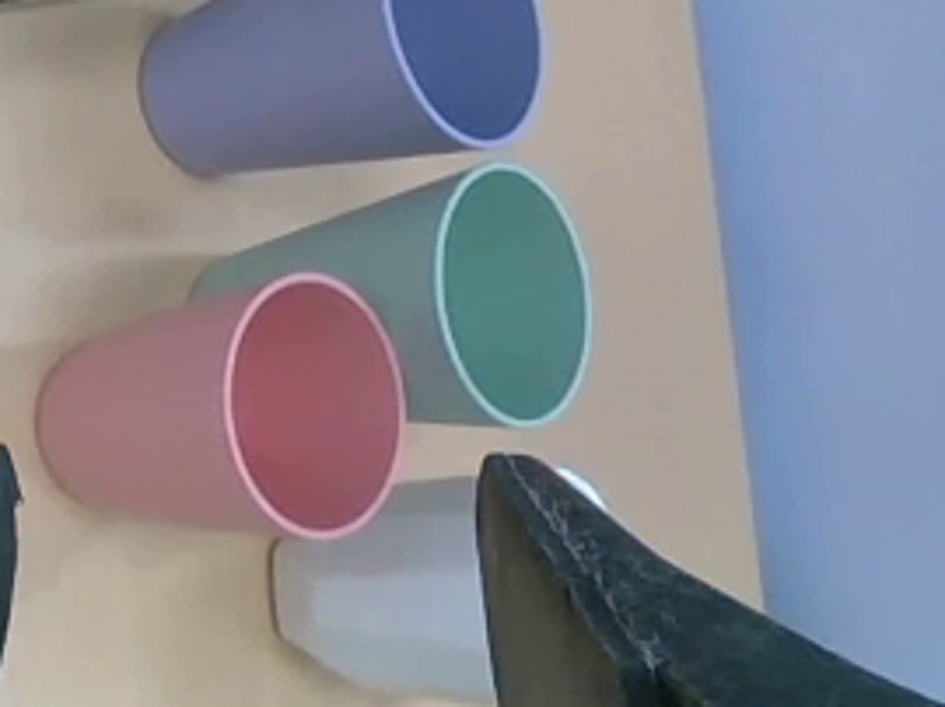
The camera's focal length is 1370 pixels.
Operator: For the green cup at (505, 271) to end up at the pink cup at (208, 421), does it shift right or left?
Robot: Left.
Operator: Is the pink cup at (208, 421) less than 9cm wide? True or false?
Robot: True.
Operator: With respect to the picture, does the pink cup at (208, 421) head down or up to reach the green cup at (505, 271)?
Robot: Up.
